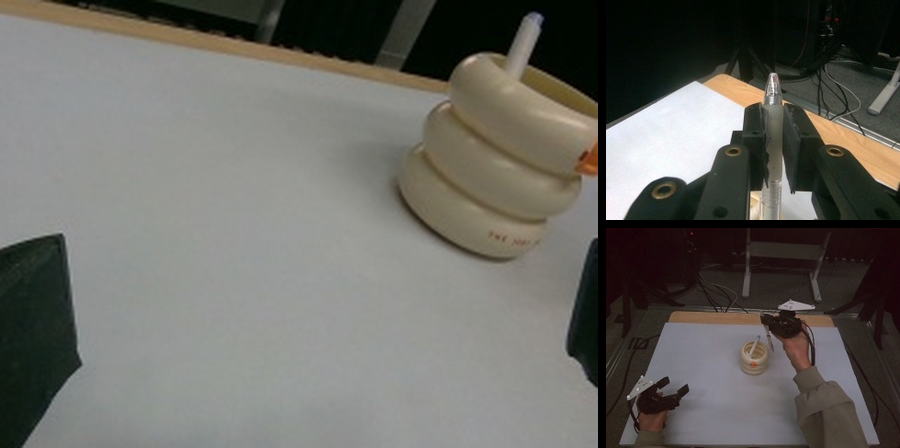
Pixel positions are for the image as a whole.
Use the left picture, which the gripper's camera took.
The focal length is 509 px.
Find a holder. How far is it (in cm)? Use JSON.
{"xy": [500, 159], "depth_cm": 28.0}
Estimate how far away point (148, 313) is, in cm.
19.3
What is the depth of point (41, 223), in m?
0.209
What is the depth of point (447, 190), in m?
0.303
